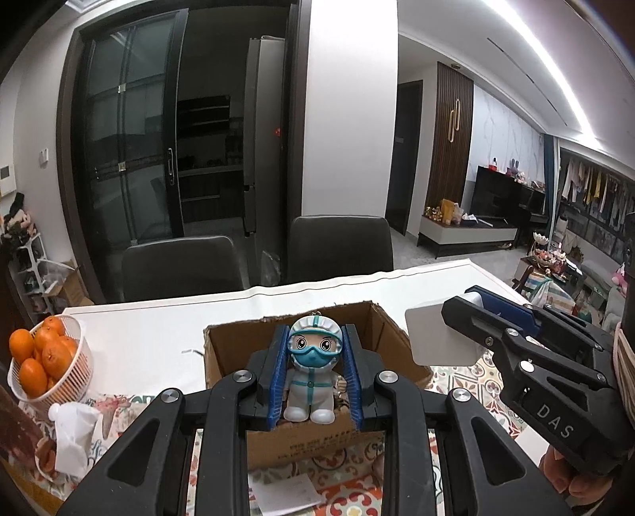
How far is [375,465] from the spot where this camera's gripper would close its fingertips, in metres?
0.255

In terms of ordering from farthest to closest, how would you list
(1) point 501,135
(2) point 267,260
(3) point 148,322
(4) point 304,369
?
1. (1) point 501,135
2. (2) point 267,260
3. (3) point 148,322
4. (4) point 304,369

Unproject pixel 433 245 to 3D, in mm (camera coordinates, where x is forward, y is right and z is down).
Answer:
(2553, 1350, -286)

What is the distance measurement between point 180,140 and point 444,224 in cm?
336.6

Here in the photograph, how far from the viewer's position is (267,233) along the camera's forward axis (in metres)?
1.644

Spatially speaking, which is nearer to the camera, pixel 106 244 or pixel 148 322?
pixel 148 322

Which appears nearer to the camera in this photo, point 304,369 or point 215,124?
point 304,369

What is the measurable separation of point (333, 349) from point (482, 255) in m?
3.318

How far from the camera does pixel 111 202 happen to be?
1070mm

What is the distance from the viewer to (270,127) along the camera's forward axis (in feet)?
4.241

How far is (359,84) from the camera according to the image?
3.608 ft

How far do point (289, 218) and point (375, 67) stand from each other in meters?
1.115

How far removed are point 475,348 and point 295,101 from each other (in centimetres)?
136.2

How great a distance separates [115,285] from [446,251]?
10.384ft

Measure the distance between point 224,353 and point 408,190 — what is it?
308.6cm

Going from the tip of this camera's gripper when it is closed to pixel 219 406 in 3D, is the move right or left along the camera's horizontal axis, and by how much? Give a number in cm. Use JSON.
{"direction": "left", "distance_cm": 2.9}

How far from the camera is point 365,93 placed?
3.743 ft

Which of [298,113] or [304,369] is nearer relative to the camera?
[304,369]

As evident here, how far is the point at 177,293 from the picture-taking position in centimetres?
59.4

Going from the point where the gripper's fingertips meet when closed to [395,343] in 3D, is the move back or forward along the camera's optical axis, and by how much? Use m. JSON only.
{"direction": "forward", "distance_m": 0.162}

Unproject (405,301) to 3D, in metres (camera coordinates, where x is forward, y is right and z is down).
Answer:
(0.592, 0.230, 0.079)

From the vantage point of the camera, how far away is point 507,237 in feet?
9.057

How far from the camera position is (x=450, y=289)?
64.1 centimetres

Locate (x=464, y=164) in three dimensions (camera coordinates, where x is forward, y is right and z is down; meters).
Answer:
(2.423, 1.870, -1.312)

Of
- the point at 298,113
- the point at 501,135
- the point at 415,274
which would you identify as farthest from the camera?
the point at 501,135

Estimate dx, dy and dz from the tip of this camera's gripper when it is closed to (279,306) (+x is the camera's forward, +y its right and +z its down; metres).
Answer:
(0.425, -0.081, 0.048)

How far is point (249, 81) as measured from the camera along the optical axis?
1118mm
